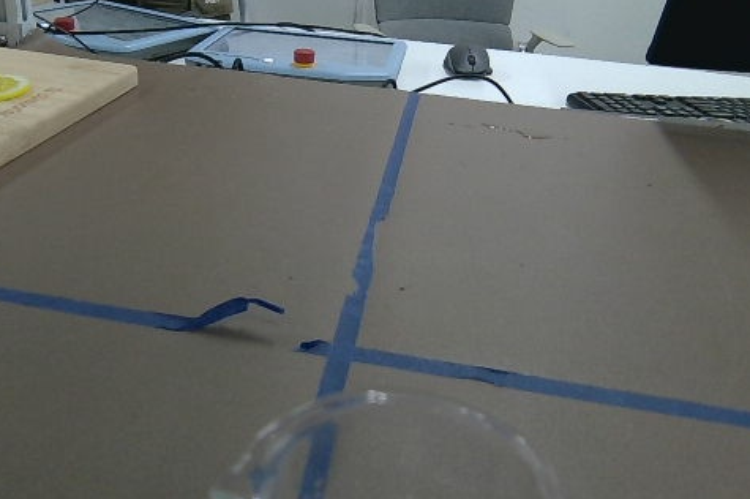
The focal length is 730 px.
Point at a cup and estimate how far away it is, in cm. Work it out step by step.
Pixel: (375, 488)
Edge pixels: (212, 490), (558, 490)
Apparent size = 558 - 212 = 346 px
Actual size: about 11.5 cm
Distance from the camera = focal length * actual size / apparent size = 730 * 11.5 / 346 = 24.3 cm
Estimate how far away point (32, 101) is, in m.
0.516
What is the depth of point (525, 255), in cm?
39.8
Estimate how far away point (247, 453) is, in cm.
24.9
